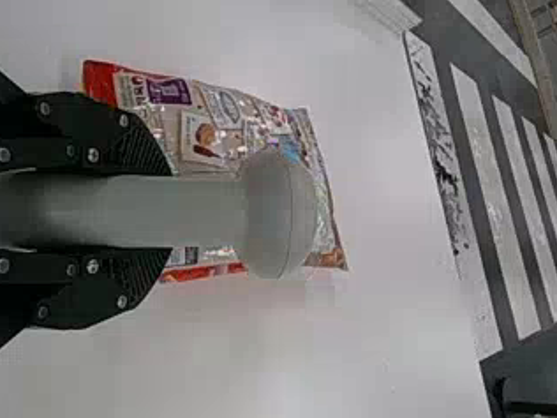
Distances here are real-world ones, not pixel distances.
the point at x=59, y=385 to the point at x=275, y=25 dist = 421 millimeters.
real distance the point at x=483, y=290 to the point at x=196, y=64 = 2612 millimeters.
Euclidean the point at x=506, y=283–the point at x=473, y=166 = 901 millimeters.
the point at x=275, y=25 camera range = 462 millimeters.
the point at x=483, y=290/the point at x=196, y=64 closer to camera = The point at x=196, y=64.
farther object (the point at x=59, y=385 | the point at x=506, y=283) = The point at x=506, y=283.
